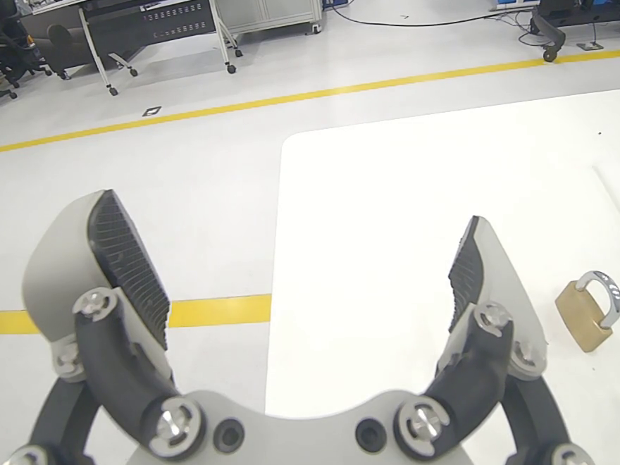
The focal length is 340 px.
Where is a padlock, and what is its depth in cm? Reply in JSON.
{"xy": [584, 313], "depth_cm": 24.5}
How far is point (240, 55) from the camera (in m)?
3.026
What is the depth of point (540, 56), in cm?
209.7
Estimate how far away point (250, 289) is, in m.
1.247
